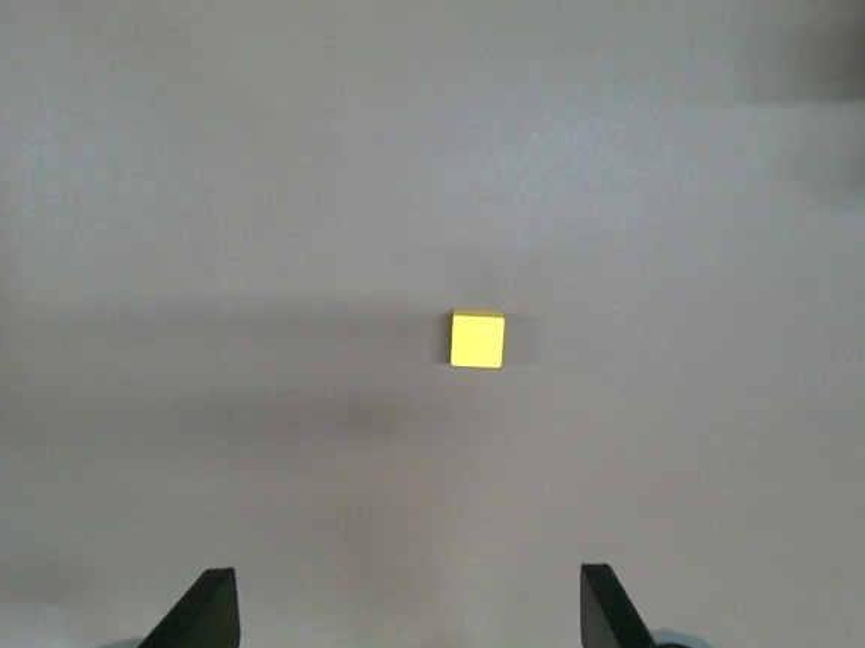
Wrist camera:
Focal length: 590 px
To bring the tool in line with the yellow block located at (476, 330), nudge it right.
The remaining forward travel before the fingers are even with the yellow block located at (476, 330) is 40.3cm.
The up/down move of the end effector in its own frame that lines it up with the yellow block located at (476, 330) is 4.5cm up.
